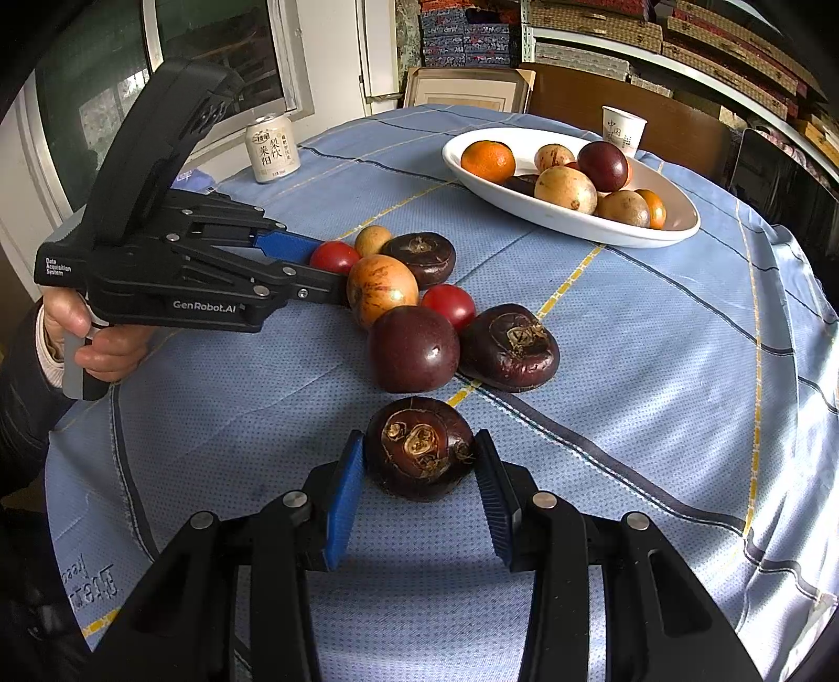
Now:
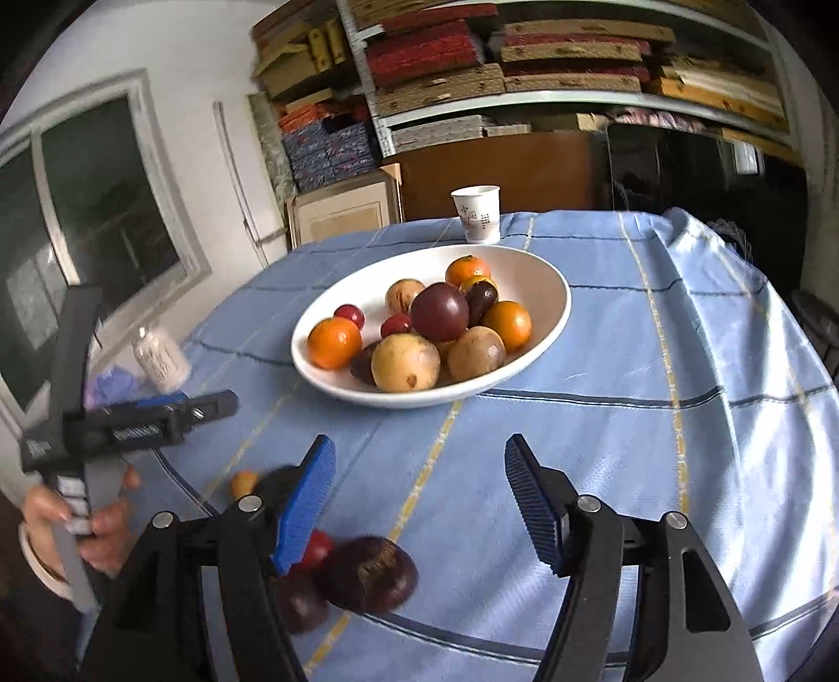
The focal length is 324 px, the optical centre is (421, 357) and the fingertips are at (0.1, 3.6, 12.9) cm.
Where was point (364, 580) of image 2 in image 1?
[513, 343]
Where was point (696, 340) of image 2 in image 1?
[781, 312]
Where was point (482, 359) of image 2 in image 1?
[635, 216]
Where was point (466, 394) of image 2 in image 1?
[615, 237]
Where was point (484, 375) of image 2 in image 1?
[635, 226]
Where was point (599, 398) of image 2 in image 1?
[705, 303]
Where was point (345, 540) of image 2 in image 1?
[486, 308]
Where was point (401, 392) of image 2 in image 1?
[565, 208]
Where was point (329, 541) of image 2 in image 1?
[471, 303]
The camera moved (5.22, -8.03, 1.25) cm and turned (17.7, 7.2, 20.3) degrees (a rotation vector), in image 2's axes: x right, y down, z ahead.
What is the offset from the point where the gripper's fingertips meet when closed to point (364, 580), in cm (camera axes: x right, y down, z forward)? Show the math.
In image 1: (513, 343)
Lens distortion: too large to triangulate
Depth by eye ≈ 12.5 cm
Right of the camera ≈ -2.7 cm
Down from the camera ≈ 10.5 cm
Offset = (right, down, depth) − fingertips = (-2.7, 10.5, 12.5) − (0.1, 3.6, 12.9) = (-2.8, 6.9, -0.4) cm
Between the fingers? no
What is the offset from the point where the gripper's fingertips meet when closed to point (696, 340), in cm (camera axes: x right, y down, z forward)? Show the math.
In image 1: (781, 312)
Lens distortion: too large to triangulate
Depth by eye ≈ 19.3 cm
Right of the camera ≈ 22.4 cm
Down from the camera ≈ -1.4 cm
Offset = (right, down, depth) − fingertips = (22.4, -1.4, 19.3) − (0.1, 3.6, 12.9) = (22.3, -5.0, 6.4) cm
Between the fingers? no
